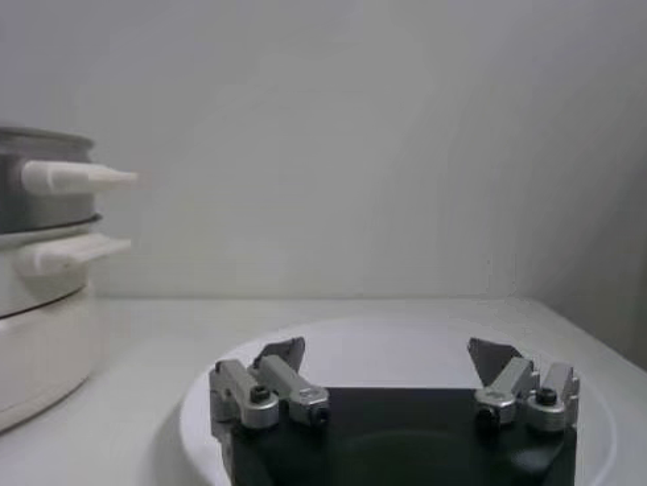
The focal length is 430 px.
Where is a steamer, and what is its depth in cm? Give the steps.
Position in the image: (12, 291)
Edges: (39, 130), (39, 412)
Apparent span = 412 - 130 = 282 px
Actual span: about 21.9 cm
Distance = focal length * actual span / apparent span = 430 * 21.9 / 282 = 33.4 cm
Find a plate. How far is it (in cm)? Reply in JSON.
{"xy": [390, 357], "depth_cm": 44.6}
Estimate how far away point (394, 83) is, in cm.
63.6
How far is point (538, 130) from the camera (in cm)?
66.2
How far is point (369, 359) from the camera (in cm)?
44.2
